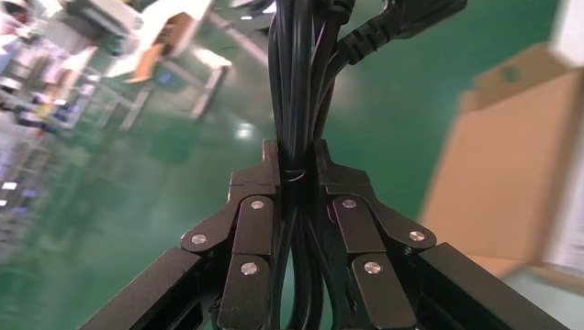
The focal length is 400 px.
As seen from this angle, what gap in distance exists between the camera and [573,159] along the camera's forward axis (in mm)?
452

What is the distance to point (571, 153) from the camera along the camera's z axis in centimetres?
45.2

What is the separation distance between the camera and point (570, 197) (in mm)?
444

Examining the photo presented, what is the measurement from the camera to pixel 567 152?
0.45 meters

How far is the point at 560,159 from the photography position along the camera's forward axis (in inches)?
17.74

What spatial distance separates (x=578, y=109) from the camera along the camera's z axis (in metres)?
0.46

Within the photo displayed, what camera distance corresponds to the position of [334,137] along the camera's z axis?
169.3 centimetres

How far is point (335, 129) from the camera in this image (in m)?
1.71

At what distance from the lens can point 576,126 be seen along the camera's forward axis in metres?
0.46
